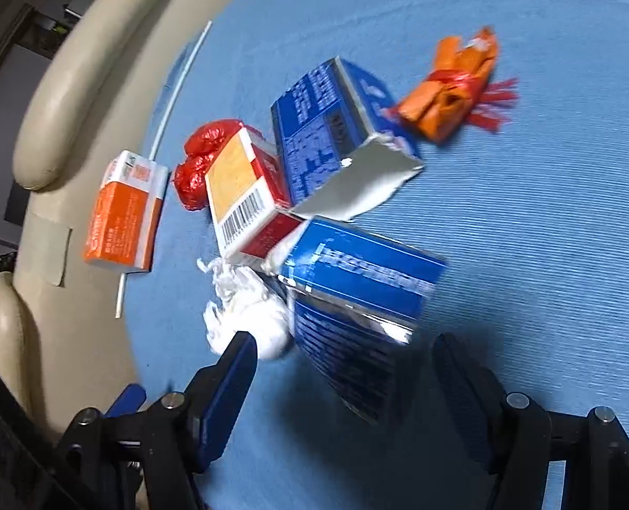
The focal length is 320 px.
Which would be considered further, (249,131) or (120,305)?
(120,305)

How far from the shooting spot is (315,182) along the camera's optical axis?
15.5cm

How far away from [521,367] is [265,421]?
6.10 inches

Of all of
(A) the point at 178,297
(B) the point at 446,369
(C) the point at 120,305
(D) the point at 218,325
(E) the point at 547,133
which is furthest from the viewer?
(C) the point at 120,305

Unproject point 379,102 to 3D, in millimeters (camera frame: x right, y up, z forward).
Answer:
(35, 85, 162)

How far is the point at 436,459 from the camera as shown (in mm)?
124

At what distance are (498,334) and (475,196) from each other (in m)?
0.07

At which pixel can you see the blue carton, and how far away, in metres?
(358, 305), 0.135 metres

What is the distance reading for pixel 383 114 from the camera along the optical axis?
15.4 cm

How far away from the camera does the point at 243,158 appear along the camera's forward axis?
0.579ft

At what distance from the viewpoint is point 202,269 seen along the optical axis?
0.861 feet

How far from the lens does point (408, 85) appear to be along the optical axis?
184mm

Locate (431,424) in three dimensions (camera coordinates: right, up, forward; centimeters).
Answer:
(5.4, -8.1, 13.1)

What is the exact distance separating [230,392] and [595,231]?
0.525 ft

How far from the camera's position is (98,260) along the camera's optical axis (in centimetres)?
31.0

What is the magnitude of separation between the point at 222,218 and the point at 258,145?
4.8 centimetres

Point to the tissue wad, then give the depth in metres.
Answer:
(248, 316), 0.174 metres

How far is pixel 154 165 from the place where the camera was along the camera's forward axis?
0.36 m

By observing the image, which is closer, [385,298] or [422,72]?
[385,298]
